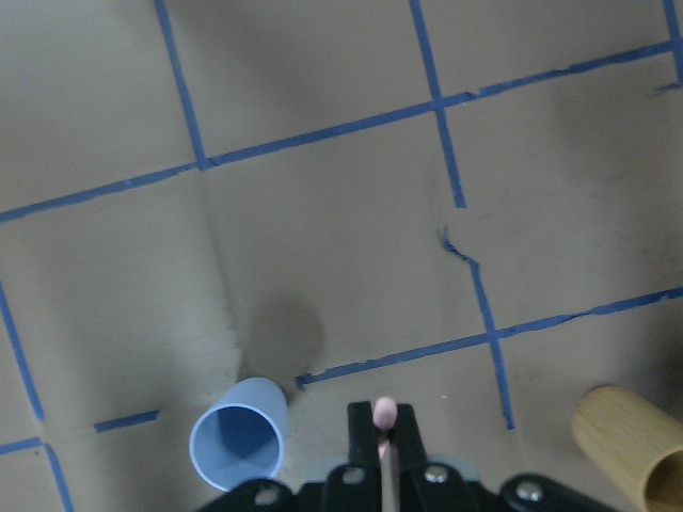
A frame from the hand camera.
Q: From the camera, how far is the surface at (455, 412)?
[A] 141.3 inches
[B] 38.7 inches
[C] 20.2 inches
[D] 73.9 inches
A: C
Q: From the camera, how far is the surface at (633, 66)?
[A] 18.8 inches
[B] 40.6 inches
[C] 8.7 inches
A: A
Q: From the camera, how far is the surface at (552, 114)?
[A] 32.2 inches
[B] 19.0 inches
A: B
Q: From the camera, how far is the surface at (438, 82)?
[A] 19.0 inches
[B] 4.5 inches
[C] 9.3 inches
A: A
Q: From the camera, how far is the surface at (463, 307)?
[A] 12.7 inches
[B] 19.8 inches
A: B
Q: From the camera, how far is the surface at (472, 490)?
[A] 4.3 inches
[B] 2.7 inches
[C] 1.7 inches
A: A
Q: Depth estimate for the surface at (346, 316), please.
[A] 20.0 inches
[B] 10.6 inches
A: A
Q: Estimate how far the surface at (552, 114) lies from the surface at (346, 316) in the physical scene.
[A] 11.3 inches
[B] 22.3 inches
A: A
